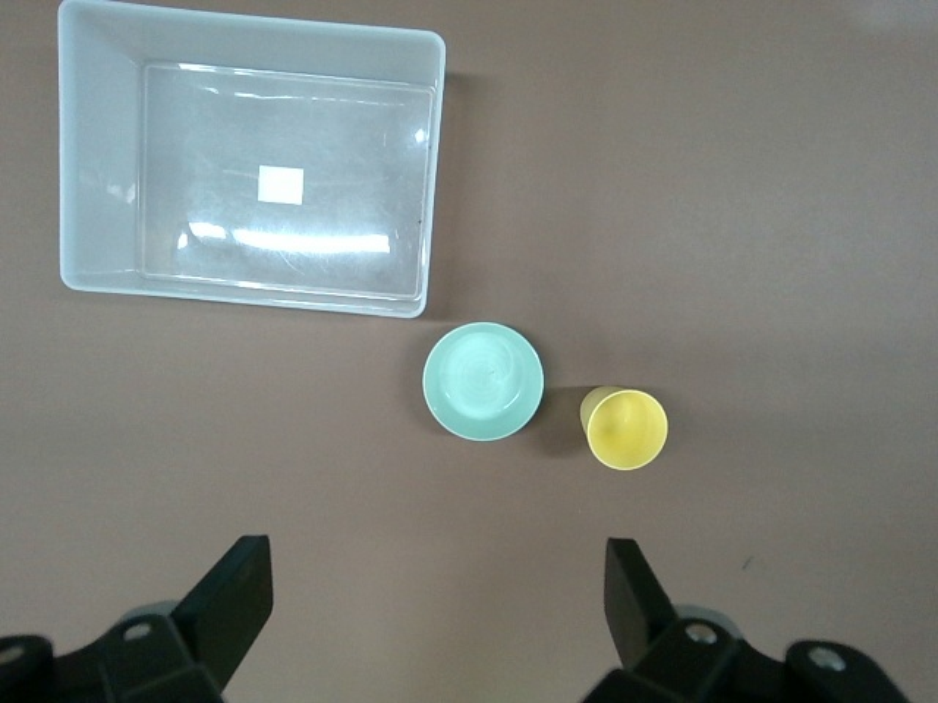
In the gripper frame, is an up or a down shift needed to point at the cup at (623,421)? down
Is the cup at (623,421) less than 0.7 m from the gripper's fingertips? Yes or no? yes
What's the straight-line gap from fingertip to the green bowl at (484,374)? 17.5 in
